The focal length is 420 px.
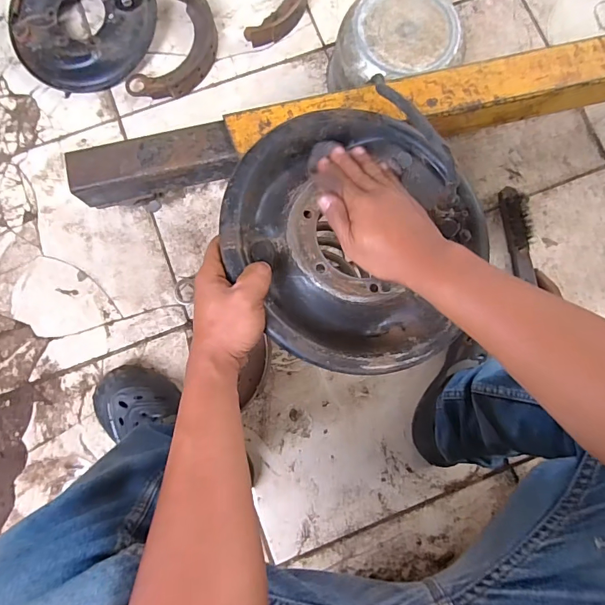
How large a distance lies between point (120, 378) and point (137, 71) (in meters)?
0.55

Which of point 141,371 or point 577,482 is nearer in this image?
point 577,482

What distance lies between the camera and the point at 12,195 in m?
0.74

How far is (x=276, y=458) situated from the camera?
677mm

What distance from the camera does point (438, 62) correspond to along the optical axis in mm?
631

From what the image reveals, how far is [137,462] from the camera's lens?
44.3cm

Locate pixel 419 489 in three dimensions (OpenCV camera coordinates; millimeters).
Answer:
(186, 296, 670)

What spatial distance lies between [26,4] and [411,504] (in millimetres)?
1069

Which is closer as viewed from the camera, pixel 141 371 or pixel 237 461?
pixel 237 461

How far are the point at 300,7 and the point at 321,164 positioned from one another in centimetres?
52.3

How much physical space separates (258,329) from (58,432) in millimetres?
520

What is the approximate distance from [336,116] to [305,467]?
52.0 cm

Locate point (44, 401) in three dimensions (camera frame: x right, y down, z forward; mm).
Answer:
(-420, 161, 696)

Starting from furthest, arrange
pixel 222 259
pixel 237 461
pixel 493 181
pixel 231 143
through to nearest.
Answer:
pixel 493 181, pixel 231 143, pixel 222 259, pixel 237 461

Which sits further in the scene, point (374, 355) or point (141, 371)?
point (141, 371)

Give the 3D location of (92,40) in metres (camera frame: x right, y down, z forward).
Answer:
(-0.375, -0.468, 0.744)

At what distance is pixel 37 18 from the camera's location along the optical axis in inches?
28.87

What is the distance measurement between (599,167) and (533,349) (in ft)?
2.13

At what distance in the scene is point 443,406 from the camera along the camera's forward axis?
56.8 cm

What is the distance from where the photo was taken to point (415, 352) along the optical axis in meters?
0.40

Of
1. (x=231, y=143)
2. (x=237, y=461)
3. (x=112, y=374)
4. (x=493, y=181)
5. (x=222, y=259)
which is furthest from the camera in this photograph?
(x=493, y=181)

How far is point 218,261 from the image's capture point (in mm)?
384

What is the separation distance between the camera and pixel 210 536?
27.7cm
